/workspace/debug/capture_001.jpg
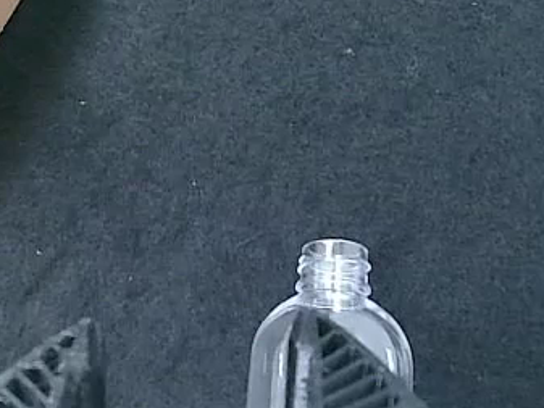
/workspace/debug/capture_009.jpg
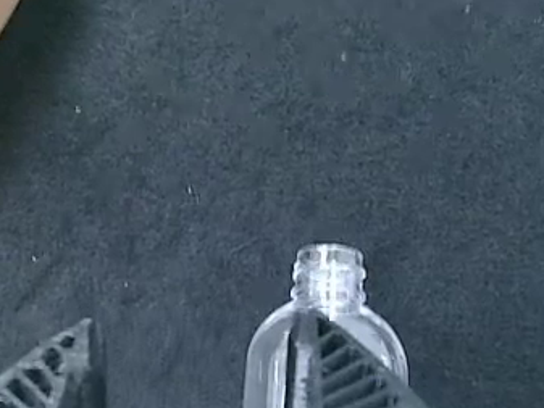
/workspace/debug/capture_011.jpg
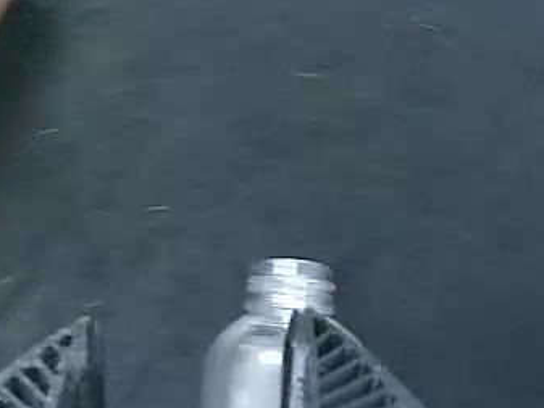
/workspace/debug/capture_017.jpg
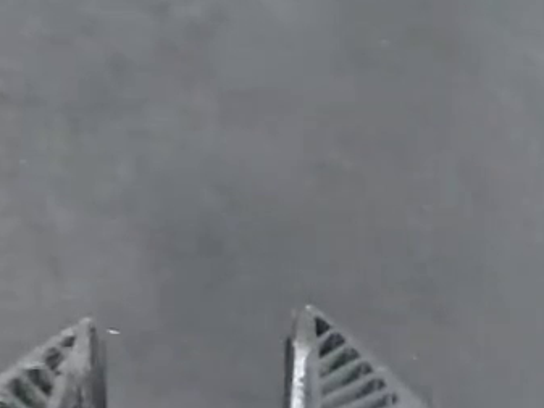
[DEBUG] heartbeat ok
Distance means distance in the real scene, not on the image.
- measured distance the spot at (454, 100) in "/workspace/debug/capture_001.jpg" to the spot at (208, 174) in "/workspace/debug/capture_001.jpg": 8.5 cm
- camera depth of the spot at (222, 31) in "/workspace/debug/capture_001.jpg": 25.9 cm
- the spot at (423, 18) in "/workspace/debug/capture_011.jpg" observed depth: 27.6 cm
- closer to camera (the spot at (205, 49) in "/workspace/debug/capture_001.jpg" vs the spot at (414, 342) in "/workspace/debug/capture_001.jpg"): the spot at (414, 342) in "/workspace/debug/capture_001.jpg"
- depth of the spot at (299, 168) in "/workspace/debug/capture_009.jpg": 24.4 cm
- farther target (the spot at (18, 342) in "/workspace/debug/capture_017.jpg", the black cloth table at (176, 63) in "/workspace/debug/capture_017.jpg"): the black cloth table at (176, 63) in "/workspace/debug/capture_017.jpg"
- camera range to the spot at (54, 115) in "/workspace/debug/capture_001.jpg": 24.2 cm
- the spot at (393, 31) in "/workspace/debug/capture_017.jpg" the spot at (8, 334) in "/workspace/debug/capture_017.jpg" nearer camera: the spot at (8, 334) in "/workspace/debug/capture_017.jpg"
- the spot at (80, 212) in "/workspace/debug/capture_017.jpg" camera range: 17.0 cm
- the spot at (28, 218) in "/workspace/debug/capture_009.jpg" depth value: 22.9 cm
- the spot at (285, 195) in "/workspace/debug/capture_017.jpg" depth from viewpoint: 18.5 cm
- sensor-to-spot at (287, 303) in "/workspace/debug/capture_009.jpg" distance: 21.6 cm
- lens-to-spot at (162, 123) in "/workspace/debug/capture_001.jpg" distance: 24.4 cm
